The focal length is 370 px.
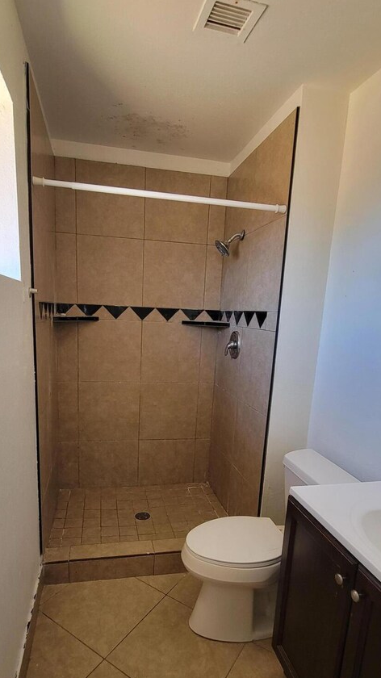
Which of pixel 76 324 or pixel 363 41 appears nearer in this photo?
pixel 363 41

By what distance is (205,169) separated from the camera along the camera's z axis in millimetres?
2653

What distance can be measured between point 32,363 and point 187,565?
1.08m

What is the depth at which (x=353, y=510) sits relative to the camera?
1.08m

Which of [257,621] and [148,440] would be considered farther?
[148,440]

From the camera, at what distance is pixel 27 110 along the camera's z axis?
154cm

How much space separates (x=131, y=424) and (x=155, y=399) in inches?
9.7

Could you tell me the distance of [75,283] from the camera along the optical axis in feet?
8.05

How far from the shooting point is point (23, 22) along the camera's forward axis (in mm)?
1464

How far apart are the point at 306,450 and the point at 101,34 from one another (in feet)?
6.18

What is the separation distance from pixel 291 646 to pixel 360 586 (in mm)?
541

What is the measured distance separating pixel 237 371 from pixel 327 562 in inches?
53.8

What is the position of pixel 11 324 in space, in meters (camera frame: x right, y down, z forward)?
(-0.60, -0.04, 1.22)

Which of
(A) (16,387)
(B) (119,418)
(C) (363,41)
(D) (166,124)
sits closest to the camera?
(A) (16,387)

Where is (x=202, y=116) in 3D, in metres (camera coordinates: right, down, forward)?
(0.06, -1.13, 2.08)

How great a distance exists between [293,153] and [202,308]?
44.9 inches

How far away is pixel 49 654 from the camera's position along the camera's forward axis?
1.31 metres

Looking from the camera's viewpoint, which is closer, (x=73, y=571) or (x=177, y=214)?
(x=73, y=571)

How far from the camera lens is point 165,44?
5.16 ft

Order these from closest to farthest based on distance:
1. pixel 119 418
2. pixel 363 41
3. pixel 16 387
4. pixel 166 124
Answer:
pixel 16 387
pixel 363 41
pixel 166 124
pixel 119 418

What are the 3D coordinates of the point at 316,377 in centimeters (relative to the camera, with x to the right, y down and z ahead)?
(63, 21, 184)

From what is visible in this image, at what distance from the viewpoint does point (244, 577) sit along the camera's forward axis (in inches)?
53.0

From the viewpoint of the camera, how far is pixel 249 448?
2.03 meters
